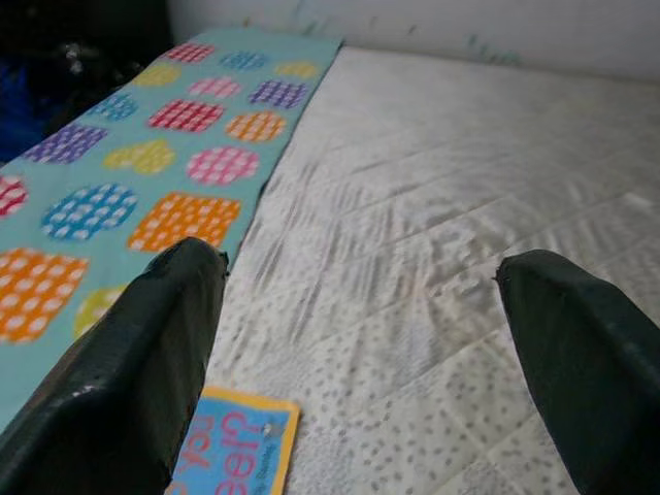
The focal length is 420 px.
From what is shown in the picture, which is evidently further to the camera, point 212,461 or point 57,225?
point 57,225

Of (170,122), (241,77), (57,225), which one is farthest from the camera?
(241,77)

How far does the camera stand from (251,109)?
91.6 centimetres

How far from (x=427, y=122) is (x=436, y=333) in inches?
22.43

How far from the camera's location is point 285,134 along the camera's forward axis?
2.776 feet

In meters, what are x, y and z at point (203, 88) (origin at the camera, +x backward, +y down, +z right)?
(-0.979, -0.361, -0.295)

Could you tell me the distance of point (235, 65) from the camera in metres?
1.087

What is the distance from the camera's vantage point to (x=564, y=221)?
68.7 centimetres

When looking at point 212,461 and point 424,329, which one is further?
point 424,329

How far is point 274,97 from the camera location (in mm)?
966

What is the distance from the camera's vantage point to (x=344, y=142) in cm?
84.0

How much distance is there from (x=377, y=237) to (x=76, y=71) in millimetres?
1026

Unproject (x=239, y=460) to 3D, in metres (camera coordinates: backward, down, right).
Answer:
(-0.383, 0.197, -0.082)

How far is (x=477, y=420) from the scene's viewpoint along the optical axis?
0.427 meters

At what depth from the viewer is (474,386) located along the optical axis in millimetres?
455

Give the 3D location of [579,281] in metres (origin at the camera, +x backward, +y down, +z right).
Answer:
(-0.078, 0.007, 0.046)

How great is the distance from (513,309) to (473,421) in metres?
0.381

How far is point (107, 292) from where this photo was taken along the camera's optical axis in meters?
0.525

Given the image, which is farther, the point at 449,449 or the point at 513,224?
the point at 513,224

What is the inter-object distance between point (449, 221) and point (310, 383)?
1.163 feet

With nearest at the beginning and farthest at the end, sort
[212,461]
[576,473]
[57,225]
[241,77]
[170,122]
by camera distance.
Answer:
[576,473] < [212,461] < [57,225] < [170,122] < [241,77]

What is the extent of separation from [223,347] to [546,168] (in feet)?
2.237

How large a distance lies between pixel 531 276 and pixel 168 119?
0.901m
